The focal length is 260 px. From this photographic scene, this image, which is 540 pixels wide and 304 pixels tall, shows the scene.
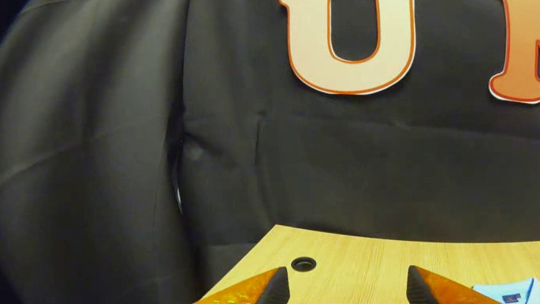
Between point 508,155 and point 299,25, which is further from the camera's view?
point 299,25

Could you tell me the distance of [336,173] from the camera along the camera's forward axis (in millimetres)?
522

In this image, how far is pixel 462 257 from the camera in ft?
1.224

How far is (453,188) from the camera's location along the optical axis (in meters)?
0.391

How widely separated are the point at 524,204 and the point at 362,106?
429 mm

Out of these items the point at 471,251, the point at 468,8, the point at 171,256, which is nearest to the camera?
the point at 468,8

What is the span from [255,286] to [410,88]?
1.410ft

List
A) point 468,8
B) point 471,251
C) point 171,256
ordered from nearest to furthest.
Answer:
point 468,8 → point 471,251 → point 171,256

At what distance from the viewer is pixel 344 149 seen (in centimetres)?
49.5

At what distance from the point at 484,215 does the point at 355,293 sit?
32.9 cm

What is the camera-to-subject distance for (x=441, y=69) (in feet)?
1.140

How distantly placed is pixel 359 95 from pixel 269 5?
1.122 feet

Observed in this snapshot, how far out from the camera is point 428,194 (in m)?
0.424

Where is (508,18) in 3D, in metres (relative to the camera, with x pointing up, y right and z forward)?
(0.291, 0.383, 0.230)

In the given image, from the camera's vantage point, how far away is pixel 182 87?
1.934 feet

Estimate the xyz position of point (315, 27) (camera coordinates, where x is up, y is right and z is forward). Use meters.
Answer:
(0.295, 0.075, 0.462)

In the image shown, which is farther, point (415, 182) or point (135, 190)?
point (135, 190)

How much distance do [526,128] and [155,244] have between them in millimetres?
845

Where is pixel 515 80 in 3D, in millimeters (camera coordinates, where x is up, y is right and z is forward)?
(156, 405, 264)

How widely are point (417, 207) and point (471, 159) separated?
6.39 inches

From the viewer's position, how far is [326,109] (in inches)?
19.43

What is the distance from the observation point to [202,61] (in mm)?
575

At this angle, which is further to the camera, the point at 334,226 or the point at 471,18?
the point at 334,226
